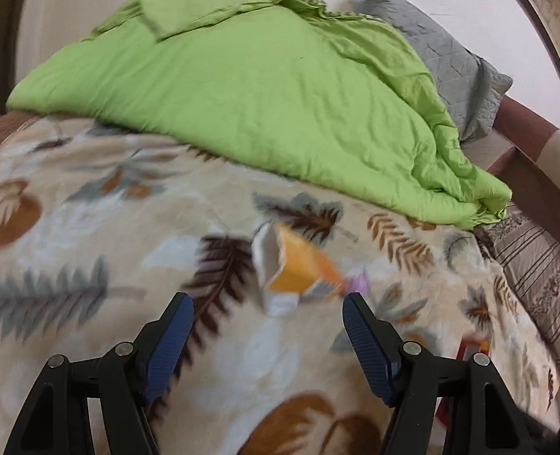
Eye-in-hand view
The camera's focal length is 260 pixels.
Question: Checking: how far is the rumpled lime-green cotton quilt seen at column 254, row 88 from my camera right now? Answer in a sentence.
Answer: The distance from the camera to the rumpled lime-green cotton quilt seen at column 254, row 88 is 39.7 cm.

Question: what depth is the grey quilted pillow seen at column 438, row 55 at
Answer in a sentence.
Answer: The camera sees the grey quilted pillow seen at column 438, row 55 at a depth of 57.5 cm.

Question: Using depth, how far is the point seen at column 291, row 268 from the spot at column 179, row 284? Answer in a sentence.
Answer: The distance from the point seen at column 291, row 268 to the spot at column 179, row 284 is 9.5 cm.

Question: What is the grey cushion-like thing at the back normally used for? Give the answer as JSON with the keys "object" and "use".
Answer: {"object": "grey pillow", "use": "supporting the head or back while resting or sleeping"}

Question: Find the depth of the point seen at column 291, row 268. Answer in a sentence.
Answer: The point seen at column 291, row 268 sits 19.8 cm from the camera.

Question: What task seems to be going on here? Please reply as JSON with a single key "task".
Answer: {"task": "the gripper appears to be approaching the small orange-and-white item on the patterned cloth, perhaps to pick it up"}

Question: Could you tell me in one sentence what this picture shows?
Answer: Two dark gripper fingers reach over a cream, leaf-patterned cloth with a blurry orange-and-white item on it, and behind that lie a rumpled lime-green cover and a grey pillow.

